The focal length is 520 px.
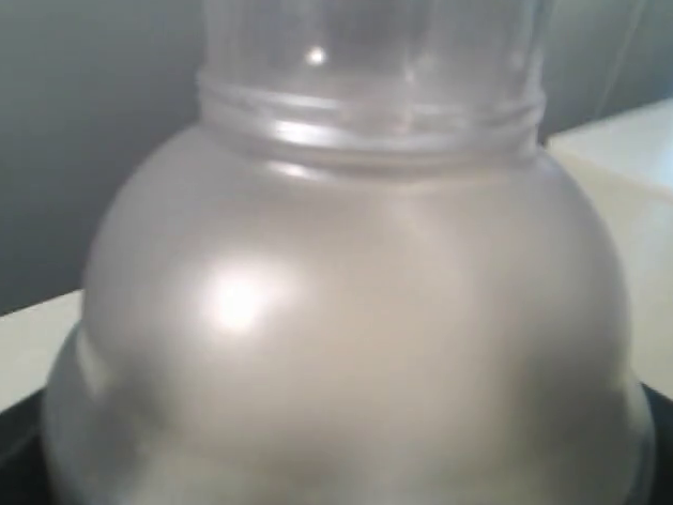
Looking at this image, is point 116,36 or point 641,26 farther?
point 641,26

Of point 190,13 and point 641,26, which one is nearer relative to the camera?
point 190,13

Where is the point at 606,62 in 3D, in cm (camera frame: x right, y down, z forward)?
(72.0, -50.8, 140.1)

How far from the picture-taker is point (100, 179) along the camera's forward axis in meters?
0.784

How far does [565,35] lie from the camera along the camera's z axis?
1.242 m

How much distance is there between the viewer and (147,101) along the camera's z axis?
0.759 m

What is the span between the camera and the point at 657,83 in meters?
1.608

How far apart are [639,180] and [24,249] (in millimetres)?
956

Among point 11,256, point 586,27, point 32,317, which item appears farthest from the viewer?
point 586,27

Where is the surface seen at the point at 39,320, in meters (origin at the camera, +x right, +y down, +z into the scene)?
(-0.318, 0.072, 0.573)

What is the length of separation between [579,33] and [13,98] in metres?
1.213

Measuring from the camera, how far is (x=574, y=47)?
1287 millimetres

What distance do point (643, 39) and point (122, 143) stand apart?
4.604 ft

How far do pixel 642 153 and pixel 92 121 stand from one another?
0.920 m

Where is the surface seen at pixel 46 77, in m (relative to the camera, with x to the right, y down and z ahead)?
(-0.373, -0.226, 0.676)

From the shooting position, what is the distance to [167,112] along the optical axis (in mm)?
784

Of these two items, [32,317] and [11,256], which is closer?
[32,317]

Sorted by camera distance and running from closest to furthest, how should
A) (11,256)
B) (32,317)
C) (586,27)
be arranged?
(32,317) → (11,256) → (586,27)

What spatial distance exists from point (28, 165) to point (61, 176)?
44mm

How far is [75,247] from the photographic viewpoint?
824 millimetres

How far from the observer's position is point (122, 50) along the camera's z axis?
705mm

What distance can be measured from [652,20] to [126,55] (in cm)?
138.8

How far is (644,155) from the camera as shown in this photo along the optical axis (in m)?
0.944
